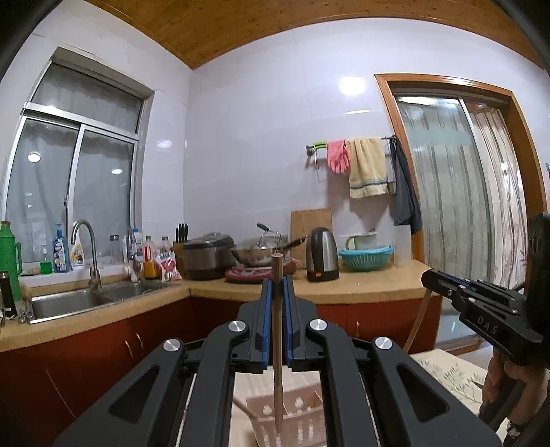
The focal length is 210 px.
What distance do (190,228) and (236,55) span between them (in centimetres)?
177.0

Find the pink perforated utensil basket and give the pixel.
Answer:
(292, 423)

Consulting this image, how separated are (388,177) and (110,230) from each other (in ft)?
6.157

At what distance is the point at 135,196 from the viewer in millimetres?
1314

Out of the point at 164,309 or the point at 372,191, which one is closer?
the point at 164,309

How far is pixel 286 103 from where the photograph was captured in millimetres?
1356

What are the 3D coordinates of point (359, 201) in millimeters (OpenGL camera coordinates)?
(505, 182, -1203)

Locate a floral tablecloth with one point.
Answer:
(447, 371)

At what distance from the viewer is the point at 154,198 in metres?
1.400

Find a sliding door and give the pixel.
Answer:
(457, 192)

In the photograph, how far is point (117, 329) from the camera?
0.534m

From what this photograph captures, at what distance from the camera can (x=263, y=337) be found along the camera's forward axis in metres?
0.074

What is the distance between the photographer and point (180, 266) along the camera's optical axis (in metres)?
1.190

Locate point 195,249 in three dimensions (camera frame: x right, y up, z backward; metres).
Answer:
(-0.435, -0.096, -1.080)

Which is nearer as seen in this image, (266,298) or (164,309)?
(266,298)

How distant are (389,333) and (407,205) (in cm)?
70.1

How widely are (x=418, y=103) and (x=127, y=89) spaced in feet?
7.844

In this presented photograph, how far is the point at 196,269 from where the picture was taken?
1.075 meters

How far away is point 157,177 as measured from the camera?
144.0 cm

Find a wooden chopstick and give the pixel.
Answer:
[277,344]

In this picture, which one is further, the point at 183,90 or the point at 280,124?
the point at 183,90
